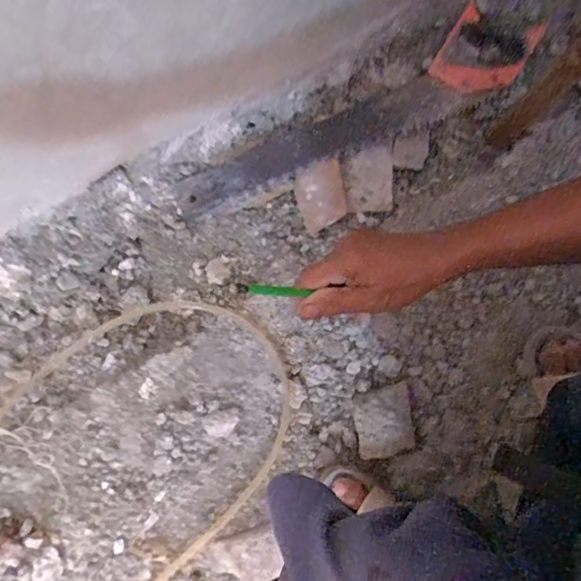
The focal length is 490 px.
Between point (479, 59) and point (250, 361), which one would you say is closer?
point (250, 361)

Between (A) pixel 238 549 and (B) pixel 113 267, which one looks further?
(B) pixel 113 267

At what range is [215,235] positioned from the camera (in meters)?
0.704

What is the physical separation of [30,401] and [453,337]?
1.896 feet

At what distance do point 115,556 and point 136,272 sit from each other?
14.62 inches

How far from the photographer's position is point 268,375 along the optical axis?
66.4 cm

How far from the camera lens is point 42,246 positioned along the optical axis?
678mm

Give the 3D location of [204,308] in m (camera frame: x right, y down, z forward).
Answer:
(-0.116, 0.024, 0.659)

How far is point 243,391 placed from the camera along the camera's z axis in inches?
26.04

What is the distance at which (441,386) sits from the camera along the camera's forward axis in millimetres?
684

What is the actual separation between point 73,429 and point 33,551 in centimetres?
15.8

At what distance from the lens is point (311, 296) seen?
0.393 metres

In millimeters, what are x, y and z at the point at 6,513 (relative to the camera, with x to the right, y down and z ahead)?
(-362, 284, 623)

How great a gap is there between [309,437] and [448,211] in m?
0.371

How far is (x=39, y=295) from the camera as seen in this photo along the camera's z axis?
26.46 inches

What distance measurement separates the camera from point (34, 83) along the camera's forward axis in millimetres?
441

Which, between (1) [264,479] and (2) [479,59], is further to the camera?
(2) [479,59]

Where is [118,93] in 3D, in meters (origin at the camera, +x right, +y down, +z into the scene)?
(-0.178, -0.205, 0.508)

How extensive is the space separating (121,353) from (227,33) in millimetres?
418

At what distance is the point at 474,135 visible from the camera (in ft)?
2.324

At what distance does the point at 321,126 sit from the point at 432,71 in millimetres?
175
